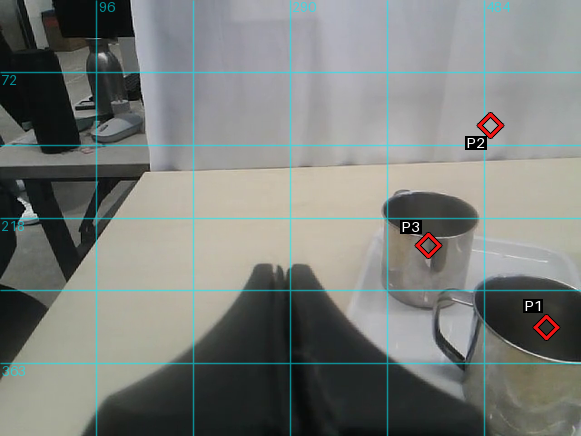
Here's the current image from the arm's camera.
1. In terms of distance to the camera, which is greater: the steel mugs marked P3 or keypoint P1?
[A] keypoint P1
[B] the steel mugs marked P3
B
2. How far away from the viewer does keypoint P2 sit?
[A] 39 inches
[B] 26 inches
B
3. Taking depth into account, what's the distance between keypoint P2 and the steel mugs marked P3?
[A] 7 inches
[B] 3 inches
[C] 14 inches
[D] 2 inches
C
